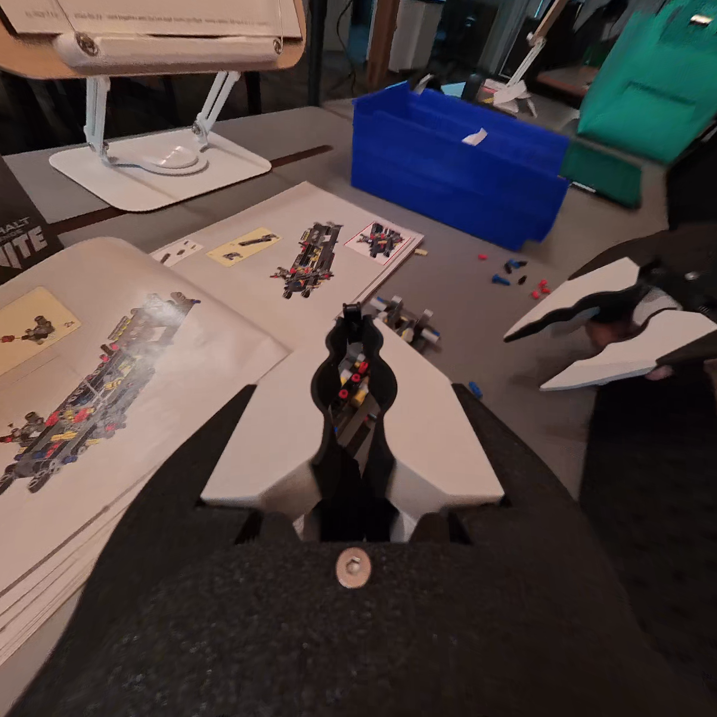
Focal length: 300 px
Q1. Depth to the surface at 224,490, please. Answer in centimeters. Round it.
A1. roughly 7 centimeters

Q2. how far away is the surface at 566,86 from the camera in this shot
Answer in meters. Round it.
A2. roughly 1.92 meters

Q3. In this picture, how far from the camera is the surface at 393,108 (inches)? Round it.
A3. roughly 19 inches

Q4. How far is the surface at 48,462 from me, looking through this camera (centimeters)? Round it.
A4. roughly 17 centimeters

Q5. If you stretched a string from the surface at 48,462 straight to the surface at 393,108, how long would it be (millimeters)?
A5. roughly 600 millimeters

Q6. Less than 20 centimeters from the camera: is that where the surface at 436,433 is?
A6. yep

